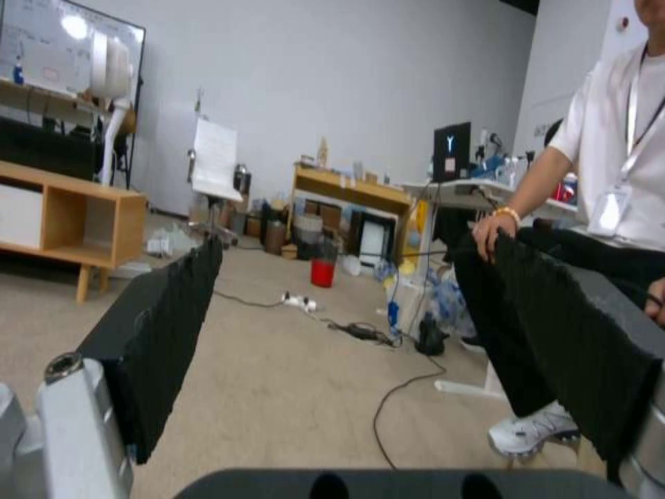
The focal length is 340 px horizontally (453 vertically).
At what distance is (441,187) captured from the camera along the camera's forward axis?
6.354 ft

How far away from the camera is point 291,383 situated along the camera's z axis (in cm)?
129.4

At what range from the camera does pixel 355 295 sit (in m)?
2.747

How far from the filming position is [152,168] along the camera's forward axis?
13.674ft

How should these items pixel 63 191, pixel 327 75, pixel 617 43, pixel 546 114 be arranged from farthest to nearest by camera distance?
pixel 327 75, pixel 546 114, pixel 617 43, pixel 63 191

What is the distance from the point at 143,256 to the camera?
2.337m

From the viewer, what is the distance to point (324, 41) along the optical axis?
14.767 ft

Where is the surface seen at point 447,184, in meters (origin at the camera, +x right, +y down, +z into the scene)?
(0.609, -0.254, 1.815)

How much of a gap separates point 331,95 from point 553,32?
8.482ft

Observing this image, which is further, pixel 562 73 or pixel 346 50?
pixel 346 50

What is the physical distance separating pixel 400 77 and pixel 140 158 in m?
3.511

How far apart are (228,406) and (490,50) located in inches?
210.16

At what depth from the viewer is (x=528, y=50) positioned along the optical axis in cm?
507.8

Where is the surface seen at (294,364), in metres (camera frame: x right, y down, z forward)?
(-0.171, 0.379, 1.440)

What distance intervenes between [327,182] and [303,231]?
48.7cm

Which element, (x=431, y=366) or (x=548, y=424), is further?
(x=431, y=366)

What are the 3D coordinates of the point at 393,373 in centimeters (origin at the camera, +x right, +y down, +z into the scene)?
(27.7, 44.7, 157.6)

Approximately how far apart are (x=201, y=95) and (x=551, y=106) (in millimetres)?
4017

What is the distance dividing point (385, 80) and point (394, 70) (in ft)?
0.559

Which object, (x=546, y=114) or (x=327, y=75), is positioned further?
(x=327, y=75)

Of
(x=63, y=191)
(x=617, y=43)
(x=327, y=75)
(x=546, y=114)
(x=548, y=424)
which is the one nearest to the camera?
(x=548, y=424)

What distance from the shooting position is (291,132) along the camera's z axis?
454.0 centimetres

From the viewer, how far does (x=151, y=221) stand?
3.592m
